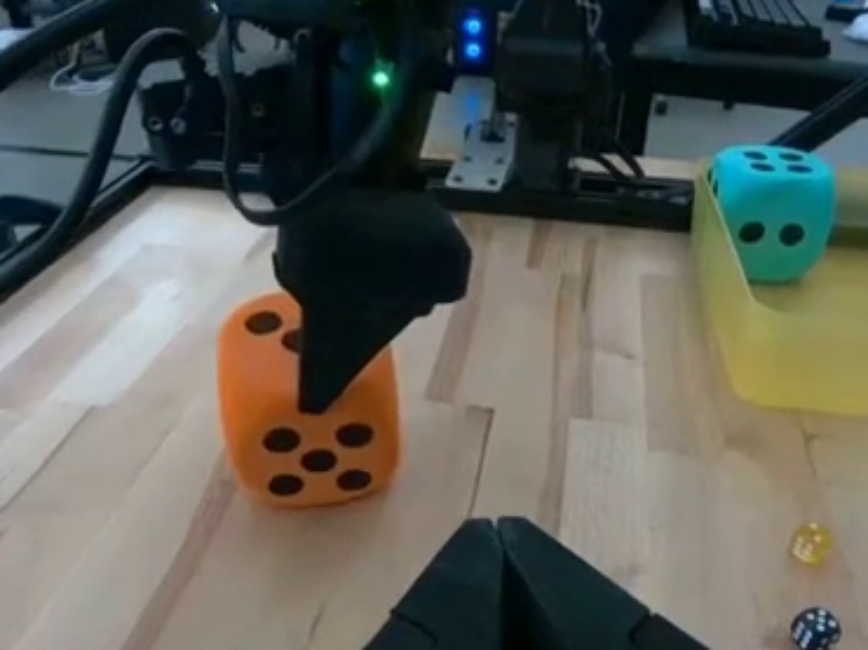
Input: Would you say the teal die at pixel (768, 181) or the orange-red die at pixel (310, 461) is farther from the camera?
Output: teal die
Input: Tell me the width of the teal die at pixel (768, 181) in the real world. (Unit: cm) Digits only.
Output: 7.5
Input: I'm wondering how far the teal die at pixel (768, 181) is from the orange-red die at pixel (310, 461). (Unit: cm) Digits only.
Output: 38.3
